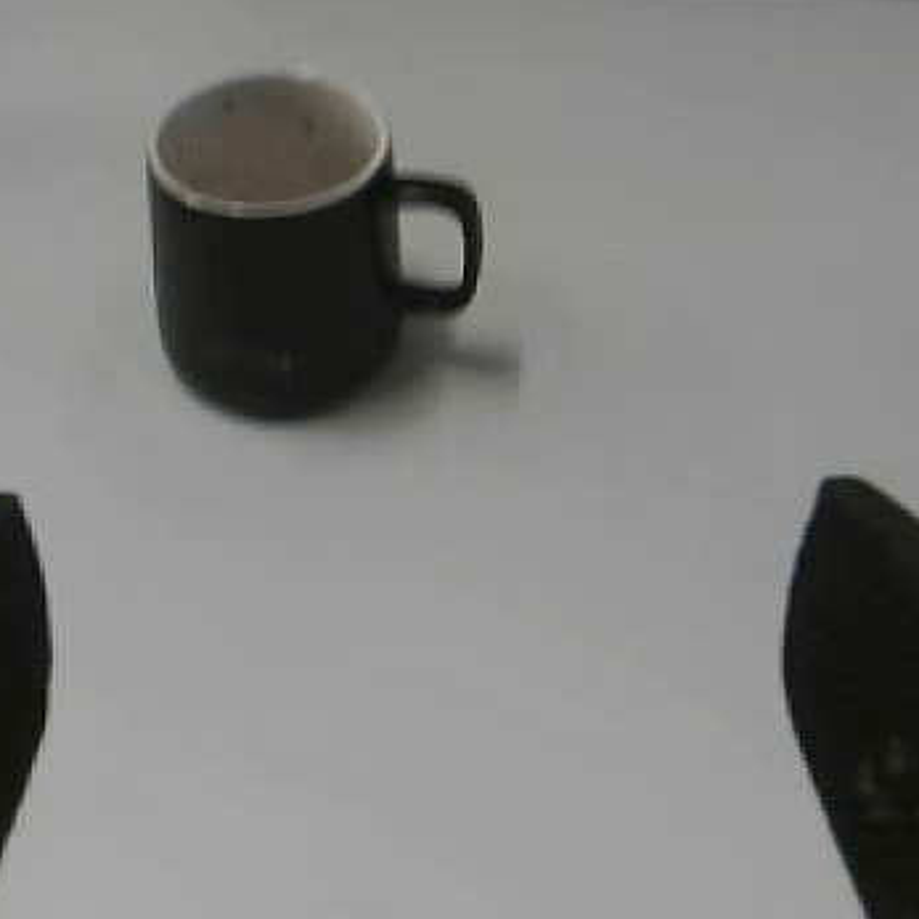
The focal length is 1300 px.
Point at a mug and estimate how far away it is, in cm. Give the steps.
Pixel: (332, 311)
Opposite edges: (306, 74), (327, 407)
Size in pixels = sqrt((327 - 306)**2 + (407 - 74)**2) = 334 px
Real size ~ 11.7 cm
Depth = focal length * real size / size in pixels = 1300 * 11.7 / 334 = 45.5 cm
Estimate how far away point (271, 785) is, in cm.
36.2
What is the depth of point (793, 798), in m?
0.362
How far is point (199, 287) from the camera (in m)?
0.422
